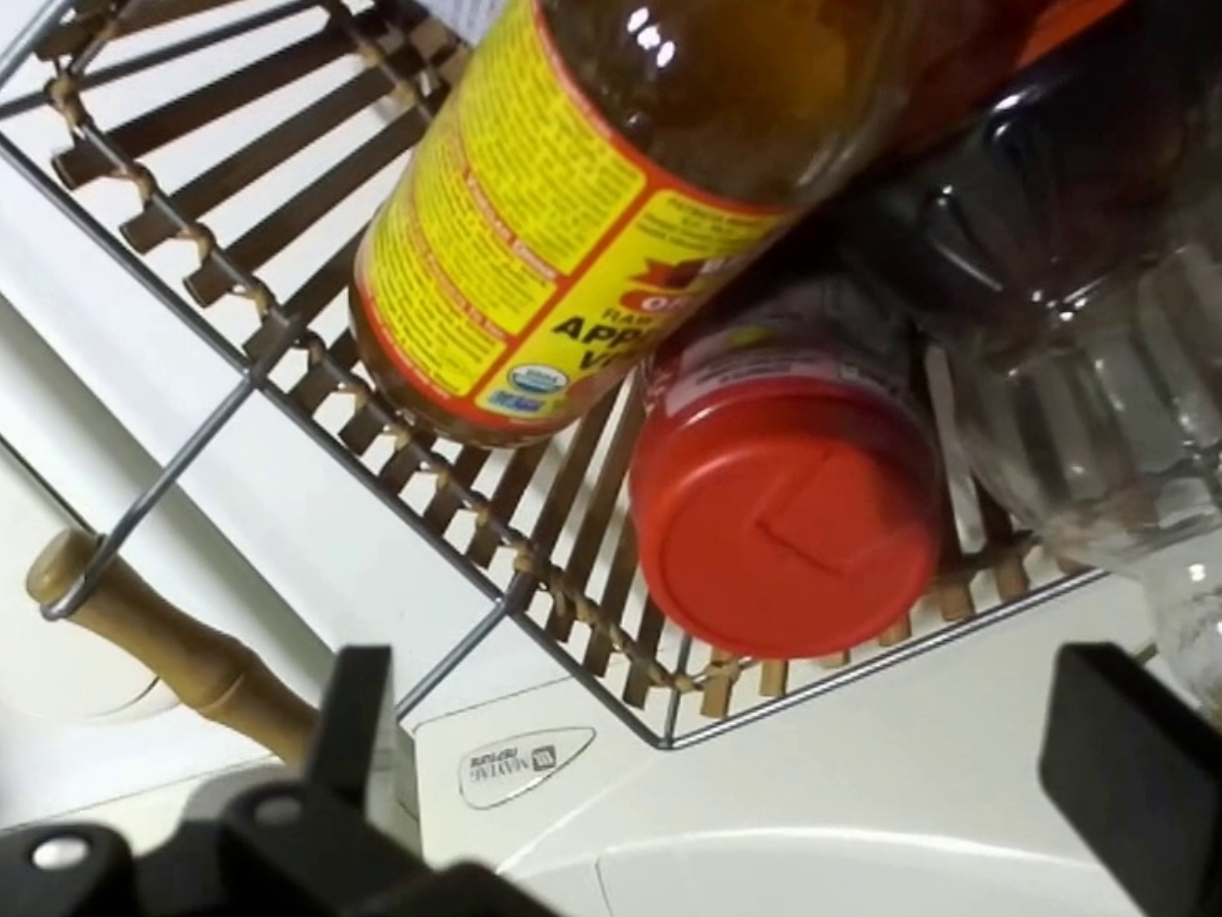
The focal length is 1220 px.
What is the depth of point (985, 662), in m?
0.417
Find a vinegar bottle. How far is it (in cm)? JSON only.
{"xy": [557, 216], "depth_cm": 22.5}
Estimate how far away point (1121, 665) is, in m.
0.147
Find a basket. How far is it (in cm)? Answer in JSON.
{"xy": [233, 281], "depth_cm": 29.0}
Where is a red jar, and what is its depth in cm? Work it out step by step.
Pixel: (789, 514)
Edge pixels: (747, 308), (822, 657)
Size in the image = √((822 - 747)² + (657 - 308)²) = 357 px
Actual size ≈ 7.5 cm
Distance from the camera = focal length · actual size / size in the image = 1220 · 7.5 / 357 = 25.6 cm
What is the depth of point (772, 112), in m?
0.205
